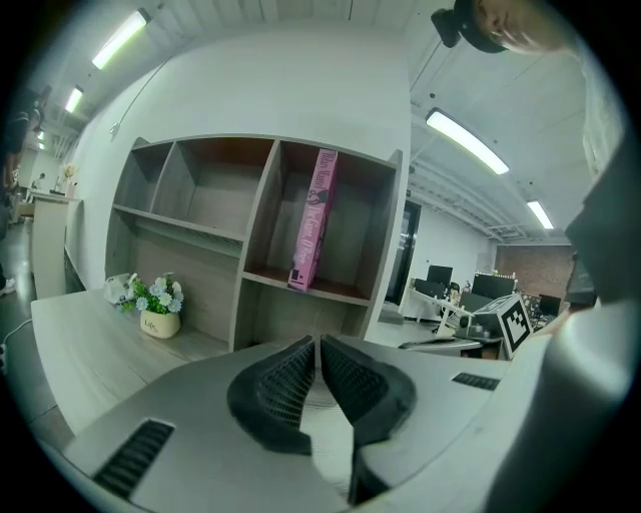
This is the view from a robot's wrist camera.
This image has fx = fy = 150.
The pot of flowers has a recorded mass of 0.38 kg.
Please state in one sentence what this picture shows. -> The picture shows a dark two-fingered gripper in front of a grey wooden shelving unit that holds a tall pink box-like object, with a small pot of flowers nearby.
whats closer to the camera the point at (349,248) or the point at (407,270)
Format: JSON -> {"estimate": "point at (349,248)"}
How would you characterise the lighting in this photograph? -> The scene is evenly lit by bright overhead strip lights.
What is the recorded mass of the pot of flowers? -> The recorded mass of the pot of flowers is 0.38 kg.
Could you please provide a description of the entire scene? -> A wide-angle view shows a gripper with dark ridged fingers facing a grey shelving unit against a white wall, with a tall pink box-like object standing in one compartment and a pot of blue and white flowers to the left. On the right, an office area with desks and monitors extends into the background beneath bright ceiling lights. Part of a person wearing a dark cap is visible at the upper right.
please estimate depth for the point @ (313,216)
[m] Format: JSON -> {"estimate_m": 0.24}
